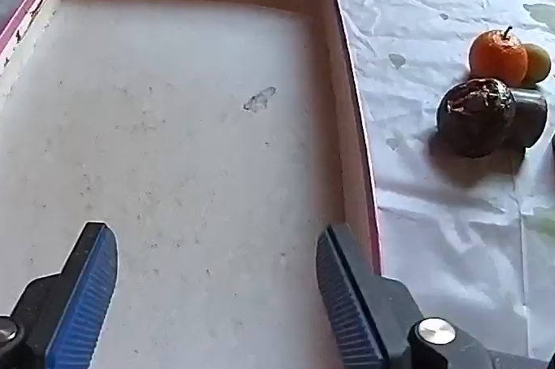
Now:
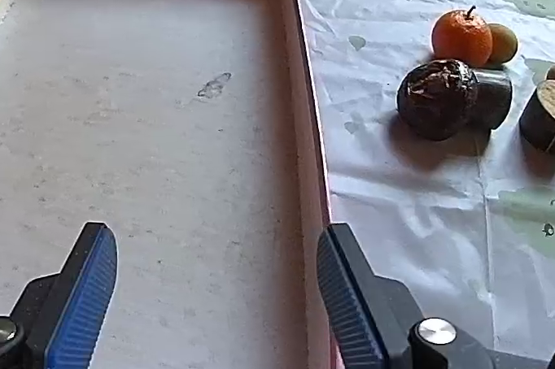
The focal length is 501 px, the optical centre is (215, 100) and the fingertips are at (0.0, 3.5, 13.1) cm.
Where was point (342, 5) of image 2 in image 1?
[381, 23]
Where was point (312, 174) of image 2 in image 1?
[358, 189]
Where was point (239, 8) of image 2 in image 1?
[283, 23]
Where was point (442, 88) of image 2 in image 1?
[481, 107]
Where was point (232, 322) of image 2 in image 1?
[280, 332]
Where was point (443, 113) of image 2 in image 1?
[481, 131]
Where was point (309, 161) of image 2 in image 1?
[355, 176]
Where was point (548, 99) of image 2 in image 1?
out of view
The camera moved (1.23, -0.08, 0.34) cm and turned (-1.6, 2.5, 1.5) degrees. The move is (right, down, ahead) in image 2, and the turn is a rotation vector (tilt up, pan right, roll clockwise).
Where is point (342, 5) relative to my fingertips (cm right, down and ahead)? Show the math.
Match in image 1: (381, 23)
Lens distortion: too large to triangulate
Estimated depth: about 32.4 cm
Right of the camera: about 8.5 cm
Down from the camera: about -6.4 cm
From the fingertips = (right, down, depth) - fingertips = (8.5, -6.4, 32.4) - (0.0, 3.5, 13.1) = (8.5, -9.9, 19.3) cm
If I closed now, would that point be between the fingertips? no
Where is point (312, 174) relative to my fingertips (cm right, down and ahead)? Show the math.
Match in image 1: (358, 189)
Lens distortion: too large to triangulate
Estimated depth: about 19.9 cm
Right of the camera = (x - centre x) * depth / focal length = (312 - 215) * 19.9 / 501 = 3.9 cm
Down from the camera = (y - centre y) * depth / focal length = (174 - 100) * 19.9 / 501 = 2.9 cm
From the fingertips = (right, down, depth) - fingertips = (3.9, 2.9, 19.9) - (0.0, 3.5, 13.1) = (3.9, -0.6, 6.8) cm
If I closed now, would that point be between the fingertips? no
